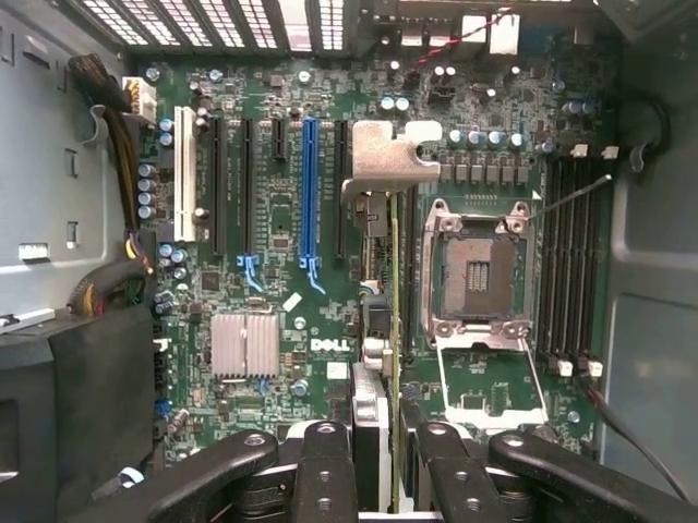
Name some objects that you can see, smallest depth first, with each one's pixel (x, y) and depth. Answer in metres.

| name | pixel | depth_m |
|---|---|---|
| black cable bundle | [88, 73] | 0.215 |
| black cable bundle | [89, 298] | 0.221 |
| black cable bundle | [605, 413] | 0.261 |
| white PCI slot | [184, 117] | 0.271 |
| black memory slot | [218, 150] | 0.276 |
| black memory slot | [279, 136] | 0.279 |
| black memory slot | [340, 137] | 0.281 |
| black memory slot | [248, 184] | 0.282 |
| blue PCIe slot | [308, 258] | 0.283 |
| green computer motherboard | [494, 120] | 0.287 |
| silver heatsink | [242, 344] | 0.290 |
| black memory slot | [407, 312] | 0.293 |
| metal CPU socket | [478, 275] | 0.293 |
| black memory slot | [546, 275] | 0.293 |

